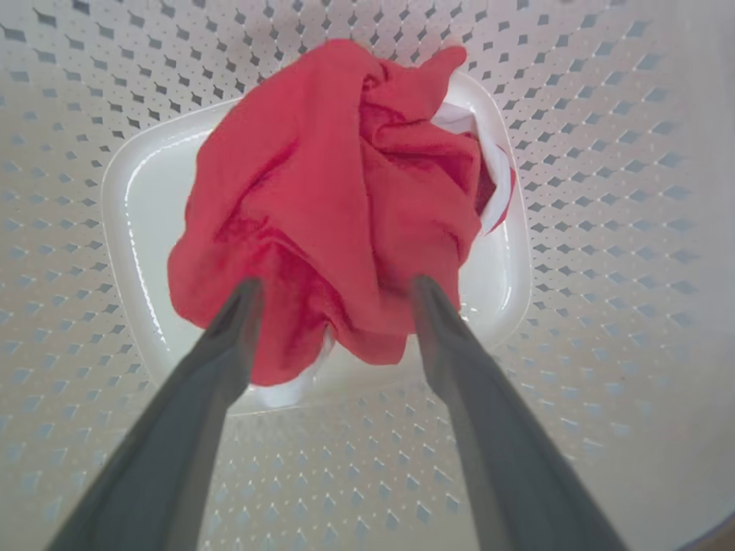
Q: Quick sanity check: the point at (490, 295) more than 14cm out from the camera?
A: yep
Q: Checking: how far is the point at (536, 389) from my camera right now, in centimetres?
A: approximately 22.1cm
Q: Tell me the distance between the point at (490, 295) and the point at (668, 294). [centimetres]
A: approximately 10.6cm
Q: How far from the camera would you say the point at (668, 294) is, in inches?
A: approximately 7.0in
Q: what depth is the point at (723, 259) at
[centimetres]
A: approximately 15.3cm
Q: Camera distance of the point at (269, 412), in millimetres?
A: approximately 253mm
